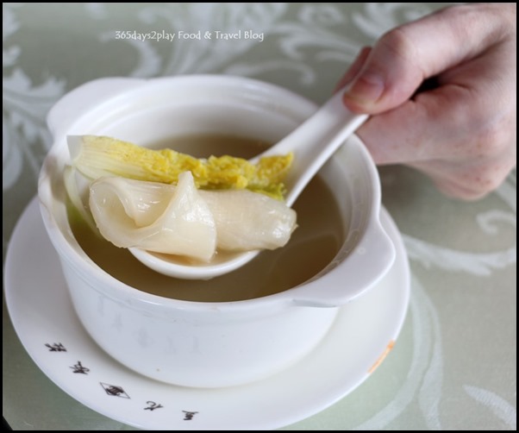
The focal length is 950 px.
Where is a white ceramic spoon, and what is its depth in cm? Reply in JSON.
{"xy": [298, 176], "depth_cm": 40.1}
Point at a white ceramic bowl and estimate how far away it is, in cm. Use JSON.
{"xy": [209, 324], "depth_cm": 31.8}
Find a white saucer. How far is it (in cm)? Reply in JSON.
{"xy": [180, 403], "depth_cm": 34.3}
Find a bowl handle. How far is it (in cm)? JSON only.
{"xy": [350, 271], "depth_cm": 32.7}
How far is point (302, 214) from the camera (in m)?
0.41
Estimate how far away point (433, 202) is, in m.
0.46
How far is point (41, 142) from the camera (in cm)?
47.1
